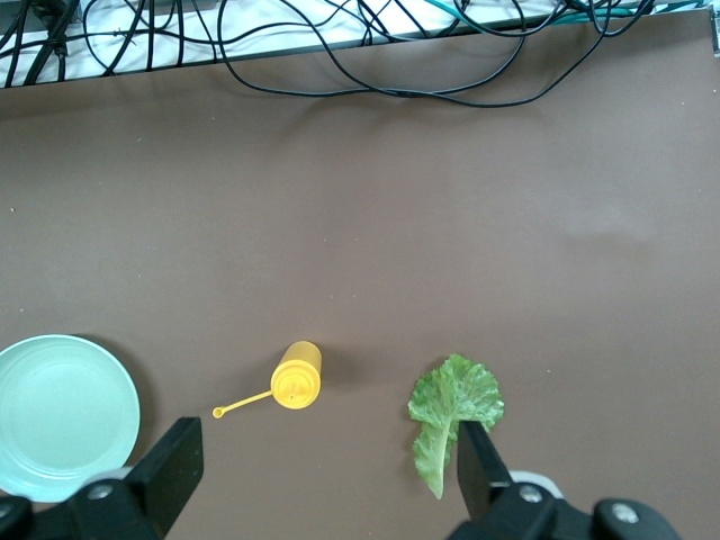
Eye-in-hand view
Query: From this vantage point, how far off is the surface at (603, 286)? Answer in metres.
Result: 0.588 metres.
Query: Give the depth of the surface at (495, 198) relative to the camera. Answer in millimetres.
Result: 581 millimetres.
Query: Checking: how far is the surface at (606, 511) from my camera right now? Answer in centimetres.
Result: 9.7 centimetres.
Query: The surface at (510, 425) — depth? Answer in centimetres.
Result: 57.7 centimetres.
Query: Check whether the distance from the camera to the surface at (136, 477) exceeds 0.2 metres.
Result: Nope.
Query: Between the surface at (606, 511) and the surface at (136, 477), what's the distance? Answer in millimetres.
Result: 116 millimetres.
